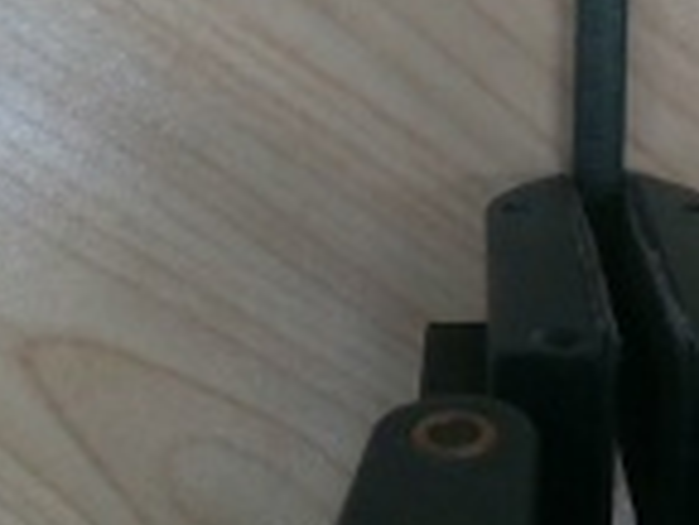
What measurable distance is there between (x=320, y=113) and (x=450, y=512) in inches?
2.14

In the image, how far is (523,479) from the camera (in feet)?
0.211

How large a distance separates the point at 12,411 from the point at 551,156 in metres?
0.068

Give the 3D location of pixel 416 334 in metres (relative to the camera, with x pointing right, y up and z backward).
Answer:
(0.008, -0.008, -0.113)

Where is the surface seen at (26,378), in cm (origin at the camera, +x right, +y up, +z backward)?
(-3.5, -1.3, -12.4)

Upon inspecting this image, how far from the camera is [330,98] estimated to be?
0.349 ft

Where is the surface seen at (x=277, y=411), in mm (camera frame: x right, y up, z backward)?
(-7, -16, -119)

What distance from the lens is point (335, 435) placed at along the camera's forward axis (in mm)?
119

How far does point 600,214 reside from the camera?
0.098m

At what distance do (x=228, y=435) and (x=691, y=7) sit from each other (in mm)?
68

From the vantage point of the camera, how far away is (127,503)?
127 millimetres

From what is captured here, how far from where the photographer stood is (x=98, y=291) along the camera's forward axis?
0.119 m

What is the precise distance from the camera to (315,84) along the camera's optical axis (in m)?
0.106

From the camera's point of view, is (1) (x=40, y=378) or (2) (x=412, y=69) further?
(1) (x=40, y=378)

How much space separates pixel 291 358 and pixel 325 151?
2.4 centimetres

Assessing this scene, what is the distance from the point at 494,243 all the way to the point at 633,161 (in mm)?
28

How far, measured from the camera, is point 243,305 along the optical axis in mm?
116

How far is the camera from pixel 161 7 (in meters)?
0.107
